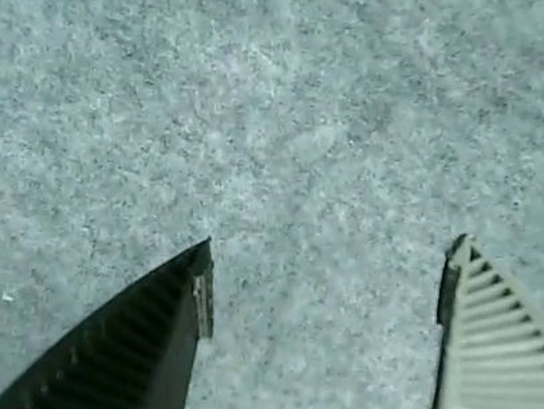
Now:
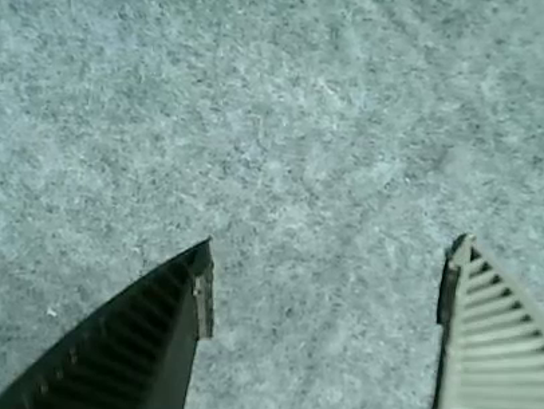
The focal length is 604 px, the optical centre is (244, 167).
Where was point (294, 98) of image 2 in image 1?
[227, 66]
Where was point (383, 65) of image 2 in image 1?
[316, 25]
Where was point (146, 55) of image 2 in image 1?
[74, 33]
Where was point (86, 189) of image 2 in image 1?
[28, 173]
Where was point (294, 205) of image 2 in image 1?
[239, 175]
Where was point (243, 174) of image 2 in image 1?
[184, 148]
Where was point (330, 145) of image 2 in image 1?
[269, 111]
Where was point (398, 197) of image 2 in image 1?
[344, 160]
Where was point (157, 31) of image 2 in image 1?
[82, 7]
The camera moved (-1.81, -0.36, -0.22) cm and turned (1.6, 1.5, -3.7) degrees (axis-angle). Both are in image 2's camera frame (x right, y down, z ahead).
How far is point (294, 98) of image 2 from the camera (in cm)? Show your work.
Same point in image 1: (227, 66)
Lens distortion: small
With the camera's turn undone = (227, 66) rotated by (-1.6, -1.5, 3.7) degrees = (217, 82)
Disparity in x = 217 - 294 = -77 px
Pixels from centre = 217 - 244 = -27 px
Depth = (focal length · move right - pixels from centre · move ahead) / disparity = (604 · (-1.81) - (-27) · (-0.22)) / (-77) = (-1093.24 - 5.94) / (-77) = -1099.18 / (-77) = 14.3 cm
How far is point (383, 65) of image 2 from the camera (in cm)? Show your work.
Same point in image 1: (316, 25)
Lens distortion: small
With the camera's turn undone = (316, 25) rotated by (-1.6, -1.5, 3.7) degrees = (308, 47)
Disparity in x = 308 - 383 = -75 px
Pixels from centre = 308 - 244 = 64 px
Depth = (focal length · move right - pixels from centre · move ahead) / disparity = (604 · (-1.81) - 64 · (-0.22)) / (-75) = (-1093.24 - (-14.08)) / (-75) = -1079.16 / (-75) = 14.4 cm
